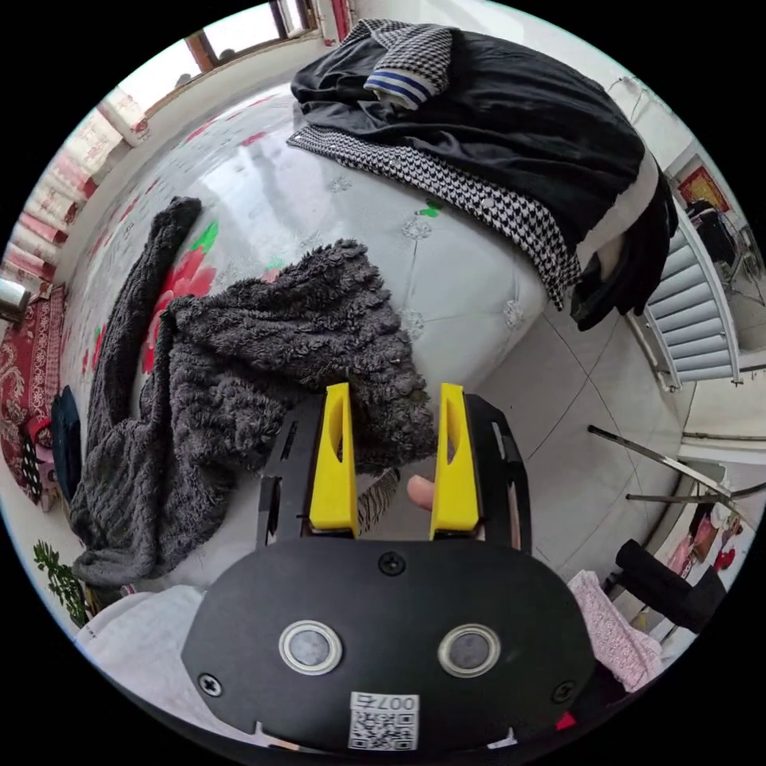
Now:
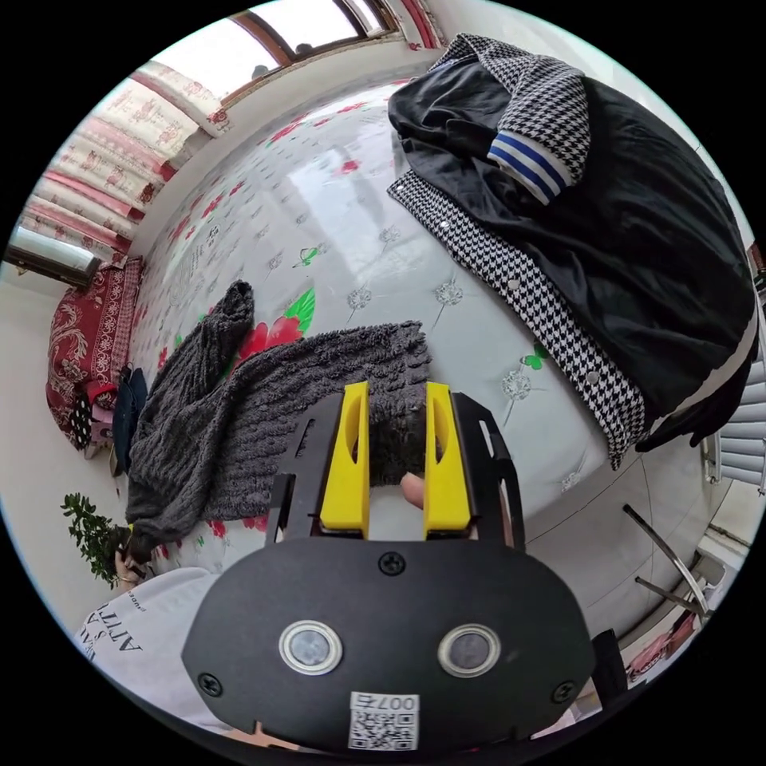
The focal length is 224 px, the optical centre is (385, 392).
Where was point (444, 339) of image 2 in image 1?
[334, 213]
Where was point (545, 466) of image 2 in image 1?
[476, 294]
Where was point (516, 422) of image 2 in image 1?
[425, 257]
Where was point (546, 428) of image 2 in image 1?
[462, 259]
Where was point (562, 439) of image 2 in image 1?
[485, 267]
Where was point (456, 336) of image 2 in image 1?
[347, 208]
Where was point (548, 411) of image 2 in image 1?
[458, 244]
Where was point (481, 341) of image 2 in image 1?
[372, 206]
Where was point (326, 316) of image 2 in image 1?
[225, 235]
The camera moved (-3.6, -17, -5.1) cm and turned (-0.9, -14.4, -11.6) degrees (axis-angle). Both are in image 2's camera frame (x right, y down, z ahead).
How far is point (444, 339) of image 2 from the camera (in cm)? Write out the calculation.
In image 1: (334, 213)
Lens distortion: too large to triangulate
Depth by eye ≈ 28.4 cm
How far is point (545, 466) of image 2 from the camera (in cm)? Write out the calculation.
In image 1: (476, 294)
Lens distortion: too large to triangulate
Depth by eye ≈ 22.7 cm
